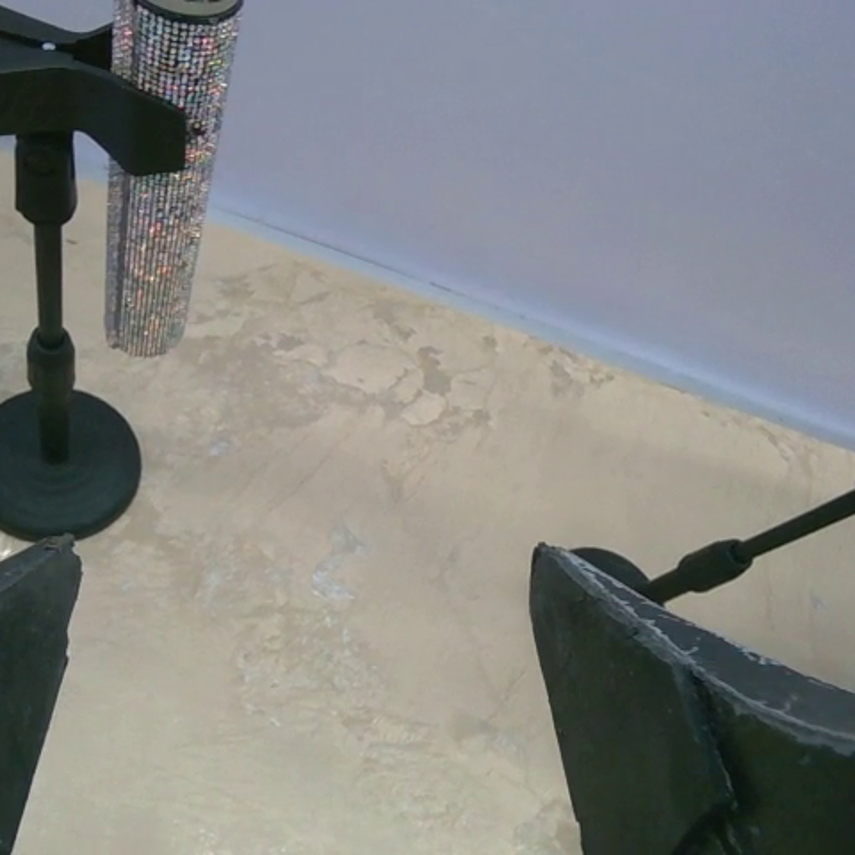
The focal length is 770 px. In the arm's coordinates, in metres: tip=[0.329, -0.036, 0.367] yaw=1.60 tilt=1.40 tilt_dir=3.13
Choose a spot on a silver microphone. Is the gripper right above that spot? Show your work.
Silver microphone: pixel (154, 257)
Spot straight below the gripper: (163, 790)
Gap right in the picture ~ -0.044 m
Gap up in the picture ~ 0.168 m
Picture right, in the arm's axes = (cos(yaw), sin(yaw)) = (cos(1.60), sin(1.60)) = (-0.029, 1.000)
Picture up, in the arm's axes = (-sin(yaw), cos(yaw)) = (-1.000, -0.029)
Move = gap right * picture right + gap up * picture up = -0.044 * (-0.029, 1.000) + 0.168 * (-1.000, -0.029) = (-0.167, -0.049) m
New position = tip + move = (0.329, -0.036) + (-0.167, -0.049) = (0.162, -0.085) m
Distance to move = sqrt((-0.167)**2 + (-0.049)**2) = 0.174 m
Lined up (within 0.02 m)? 0.174 >= 0.02, so no
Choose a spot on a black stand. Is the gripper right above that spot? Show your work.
Black stand: pixel (54, 449)
Spot straight below the gripper: (163, 790)
Gap right in the picture ~ -0.095 m
Gap up in the picture ~ 0.186 m
Picture right, in the arm's axes = (cos(yaw), sin(yaw)) = (cos(1.60), sin(1.60)) = (-0.029, 1.000)
Picture up, in the arm's axes = (-sin(yaw), cos(yaw)) = (-1.000, -0.029)
Move = gap right * picture right + gap up * picture up = -0.095 * (-0.029, 1.000) + 0.186 * (-1.000, -0.029) = (-0.183, -0.100) m
New position = tip + move = (0.329, -0.036) + (-0.183, -0.100) = (0.146, -0.136) m
Distance to move = sqrt((-0.183)**2 + (-0.100)**2) = 0.209 m
Lined up (within 0.02 m)? 0.209 >= 0.02, so no
